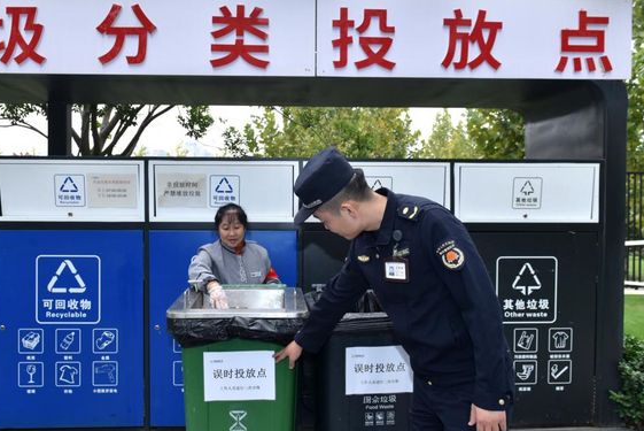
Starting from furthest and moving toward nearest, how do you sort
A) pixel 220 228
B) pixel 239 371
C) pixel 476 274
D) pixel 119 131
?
pixel 119 131 → pixel 220 228 → pixel 239 371 → pixel 476 274

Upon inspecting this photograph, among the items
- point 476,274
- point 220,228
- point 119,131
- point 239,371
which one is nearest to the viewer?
point 476,274

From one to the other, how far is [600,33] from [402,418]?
2913 mm

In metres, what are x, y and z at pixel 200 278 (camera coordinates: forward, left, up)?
(3.53, 0.72, -0.38)

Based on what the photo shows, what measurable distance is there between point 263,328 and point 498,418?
120cm

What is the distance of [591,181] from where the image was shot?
4.51 m

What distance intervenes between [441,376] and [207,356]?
1.19m

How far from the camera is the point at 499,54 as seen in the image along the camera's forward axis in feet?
13.6

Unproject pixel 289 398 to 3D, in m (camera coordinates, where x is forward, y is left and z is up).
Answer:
(3.10, 0.17, -0.94)

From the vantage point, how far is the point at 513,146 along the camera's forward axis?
27.8ft

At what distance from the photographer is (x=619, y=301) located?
453 centimetres

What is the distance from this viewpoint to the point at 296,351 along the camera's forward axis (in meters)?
2.96

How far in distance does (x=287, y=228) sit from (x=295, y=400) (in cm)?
144

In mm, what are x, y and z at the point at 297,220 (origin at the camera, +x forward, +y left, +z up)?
(2401, 98, -18)

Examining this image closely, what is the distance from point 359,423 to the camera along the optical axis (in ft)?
10.1

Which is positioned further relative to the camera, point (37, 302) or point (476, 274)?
point (37, 302)

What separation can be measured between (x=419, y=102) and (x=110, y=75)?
265 centimetres

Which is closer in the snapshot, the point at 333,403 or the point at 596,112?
the point at 333,403

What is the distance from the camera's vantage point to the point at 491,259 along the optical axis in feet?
14.6

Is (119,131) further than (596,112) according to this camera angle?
Yes

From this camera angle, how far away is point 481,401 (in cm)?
218

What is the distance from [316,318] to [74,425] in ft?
7.82

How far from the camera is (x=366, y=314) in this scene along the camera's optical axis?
3.10m
